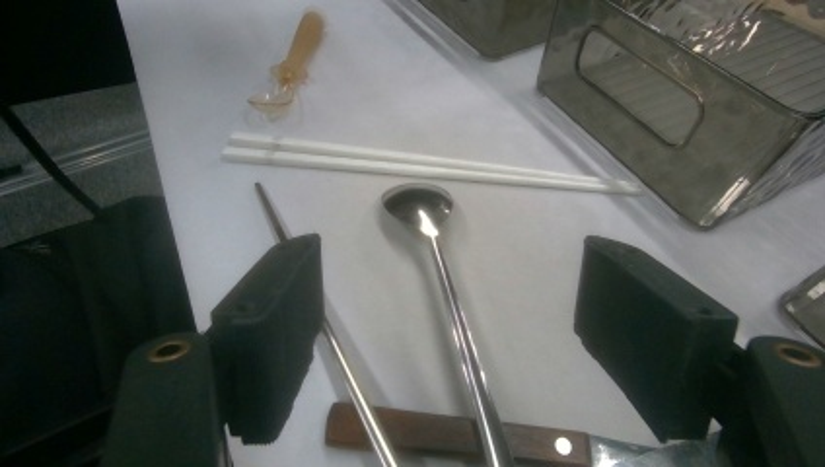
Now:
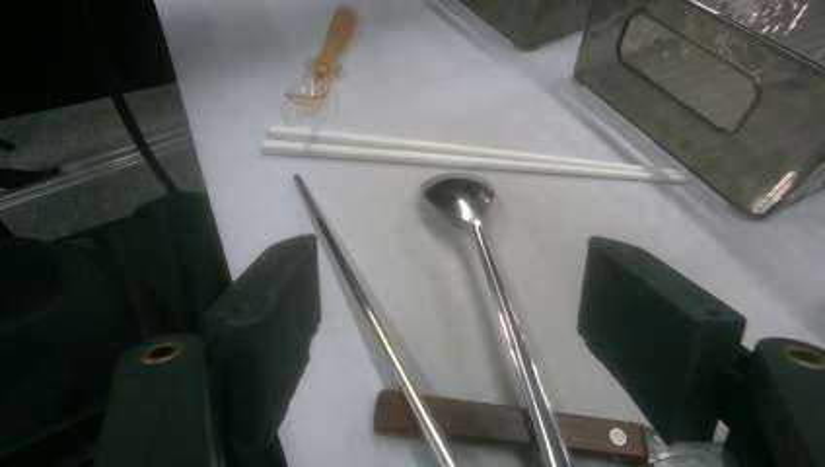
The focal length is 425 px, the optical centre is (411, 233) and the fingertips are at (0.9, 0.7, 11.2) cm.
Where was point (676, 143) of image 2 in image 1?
[630, 155]
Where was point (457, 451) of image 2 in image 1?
[407, 463]
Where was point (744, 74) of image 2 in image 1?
[688, 93]
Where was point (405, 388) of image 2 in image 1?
[357, 400]
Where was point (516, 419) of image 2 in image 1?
[466, 430]
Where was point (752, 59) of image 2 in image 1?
[695, 79]
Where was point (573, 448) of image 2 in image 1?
[519, 458]
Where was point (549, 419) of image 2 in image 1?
[499, 429]
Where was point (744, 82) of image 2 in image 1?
[689, 100]
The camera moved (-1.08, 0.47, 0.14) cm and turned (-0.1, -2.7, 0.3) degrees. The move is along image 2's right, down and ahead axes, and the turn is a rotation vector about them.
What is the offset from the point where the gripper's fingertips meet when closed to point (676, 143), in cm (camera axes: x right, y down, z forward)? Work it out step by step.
Same point in image 1: (630, 155)
Lens distortion: small
Without the rotation = (630, 155) rotated by (0.1, 2.7, -0.3) degrees = (656, 151)
Shift in x = 656 − 676 = -20 px
Pixels from centre = 656 − 411 = 245 px
Depth = (focal length × move right − pixels from centre × move ahead) ÷ shift = (425 × (-1.08) − 245 × 0.14) ÷ (-20) = (-459 − 34.3) ÷ (-20) = -493.3 ÷ (-20) = 24.7 cm
Right of the camera ≈ 15.6 cm
Down from the camera ≈ -5.3 cm
Offset = (right, down, depth) − fingertips = (15.6, -5.3, 24.7) − (0.9, 0.7, 11.2) = (14.7, -6.0, 13.5) cm
Between the fingers? no
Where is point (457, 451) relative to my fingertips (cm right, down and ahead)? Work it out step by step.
Same point in image 1: (407, 463)
Lens distortion: small
Without the rotation = (407, 463) rotated by (0.1, 2.7, -0.3) degrees = (428, 462)
Shift in x = 428 − 457 = -29 px
Pixels from centre = 428 − 411 = 17 px
Depth = (focal length × move right − pixels from centre × move ahead) ÷ shift = (425 × (-1.08) − 17 × 0.14) ÷ (-29) = (-459 − 2.38) ÷ (-29) = -461.38 ÷ (-29) = 15.9 cm
Right of the camera = (x − centre x) × depth ÷ focal length = (457 − 411) × 15.9 ÷ 425 = 1.7 cm
Down from the camera = (y − centre y) × depth ÷ focal length = (451 − 233) × 15.9 ÷ 425 = 8.2 cm
Offset = (right, down, depth) − fingertips = (1.7, 8.2, 15.9) − (0.9, 0.7, 11.2) = (0.8, 7.5, 4.7) cm
Between the fingers? no
